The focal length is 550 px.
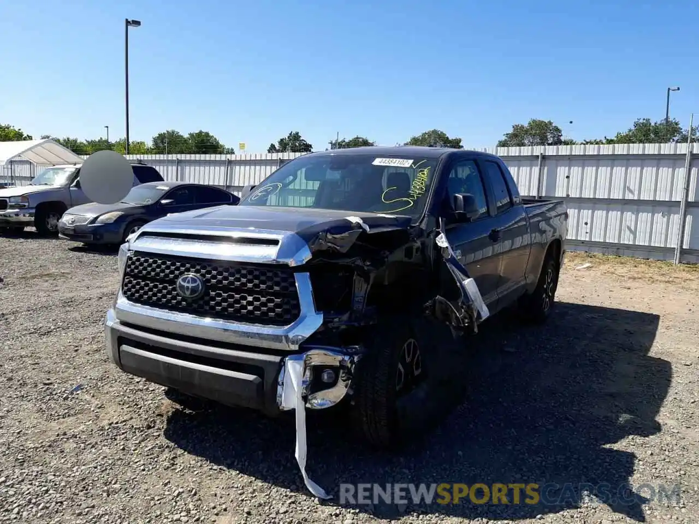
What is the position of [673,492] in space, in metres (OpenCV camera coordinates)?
(1.82, 1.30, 3.12)

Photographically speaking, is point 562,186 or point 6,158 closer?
point 562,186

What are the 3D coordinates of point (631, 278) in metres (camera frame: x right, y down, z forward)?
(5.24, 0.30, 10.29)

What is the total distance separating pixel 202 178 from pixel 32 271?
10.2 meters

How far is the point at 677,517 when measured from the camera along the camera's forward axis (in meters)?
2.89

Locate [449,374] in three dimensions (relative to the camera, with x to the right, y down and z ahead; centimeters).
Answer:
(69, 78, 385)

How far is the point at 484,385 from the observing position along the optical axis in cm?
468

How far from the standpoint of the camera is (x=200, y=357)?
10.3 ft

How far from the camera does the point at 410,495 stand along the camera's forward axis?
3.04 m

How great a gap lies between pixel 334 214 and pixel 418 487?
1.78 meters

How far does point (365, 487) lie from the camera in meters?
3.10

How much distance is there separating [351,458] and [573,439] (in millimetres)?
1530

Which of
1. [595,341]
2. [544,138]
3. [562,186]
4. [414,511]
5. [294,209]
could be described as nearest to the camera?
[414,511]

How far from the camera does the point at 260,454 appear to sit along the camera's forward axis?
11.2ft

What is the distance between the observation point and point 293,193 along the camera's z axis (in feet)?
15.3

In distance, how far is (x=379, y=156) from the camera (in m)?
4.68

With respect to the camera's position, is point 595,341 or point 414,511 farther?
point 595,341

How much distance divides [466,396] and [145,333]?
2.41 meters

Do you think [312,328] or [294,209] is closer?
[312,328]

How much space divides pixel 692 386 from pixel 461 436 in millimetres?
2494

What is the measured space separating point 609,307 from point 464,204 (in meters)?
4.84

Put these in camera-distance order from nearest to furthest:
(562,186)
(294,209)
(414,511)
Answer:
1. (414,511)
2. (294,209)
3. (562,186)

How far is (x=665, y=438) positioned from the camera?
12.5 feet
